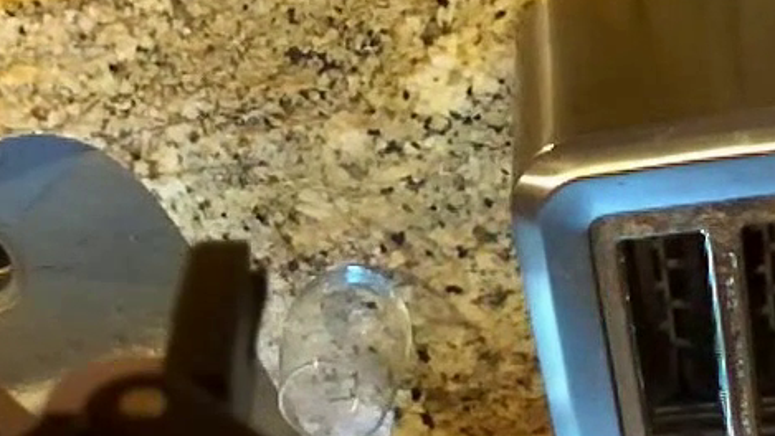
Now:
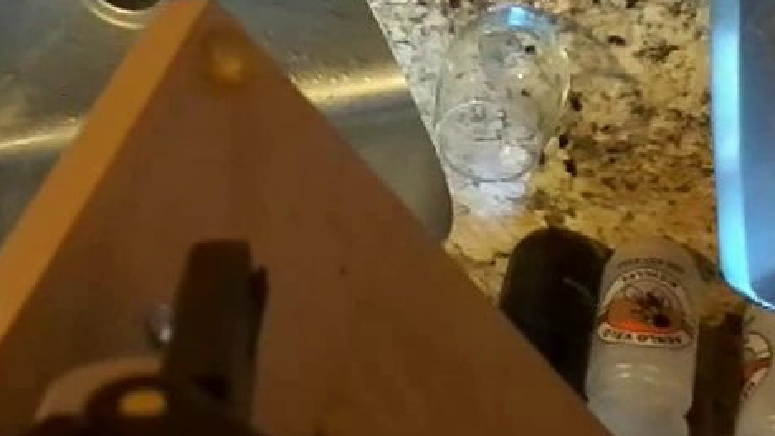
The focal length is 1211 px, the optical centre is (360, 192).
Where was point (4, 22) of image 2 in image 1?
out of view
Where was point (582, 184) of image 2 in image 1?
[441, 435]
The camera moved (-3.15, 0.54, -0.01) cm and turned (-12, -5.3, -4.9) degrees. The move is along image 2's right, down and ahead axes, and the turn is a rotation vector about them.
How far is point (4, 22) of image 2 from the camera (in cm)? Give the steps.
In image 1: out of view, so can't triangulate
Estimated depth ≈ 133.9 cm
